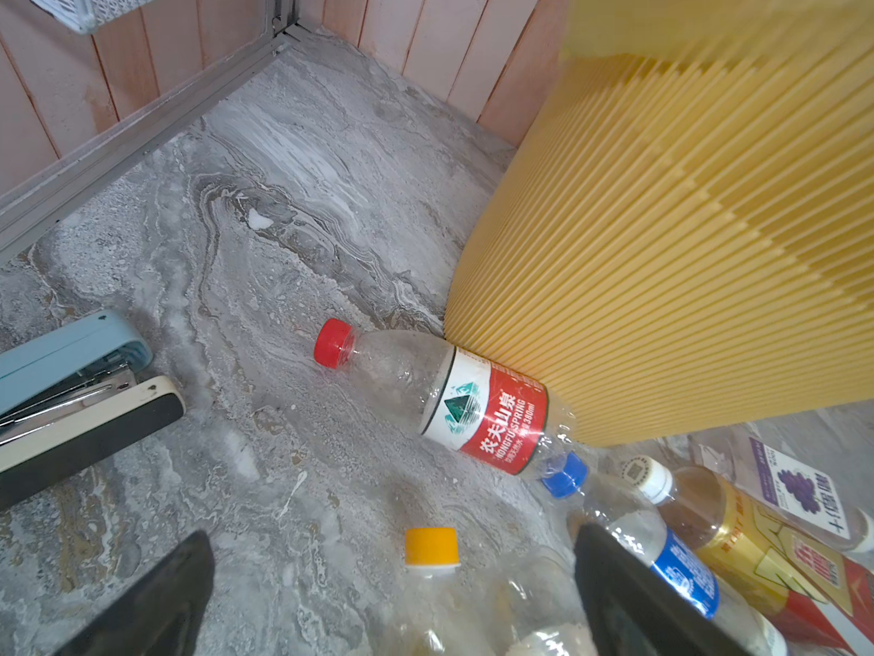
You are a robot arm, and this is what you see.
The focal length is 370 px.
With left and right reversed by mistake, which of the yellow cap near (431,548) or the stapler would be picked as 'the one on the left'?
The yellow cap.
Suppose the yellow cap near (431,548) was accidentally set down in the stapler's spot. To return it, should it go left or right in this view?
Right.
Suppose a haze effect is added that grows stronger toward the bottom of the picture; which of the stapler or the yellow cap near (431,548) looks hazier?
The yellow cap.
